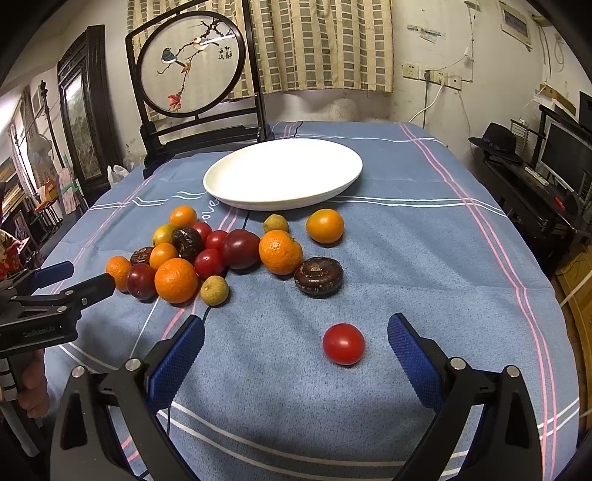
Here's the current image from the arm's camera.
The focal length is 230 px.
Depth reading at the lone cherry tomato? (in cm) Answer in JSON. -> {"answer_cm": 14.1}
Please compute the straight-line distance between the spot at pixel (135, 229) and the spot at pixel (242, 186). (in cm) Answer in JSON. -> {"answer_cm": 20.1}
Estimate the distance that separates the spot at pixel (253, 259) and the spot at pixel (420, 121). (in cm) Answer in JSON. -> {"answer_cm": 118.2}
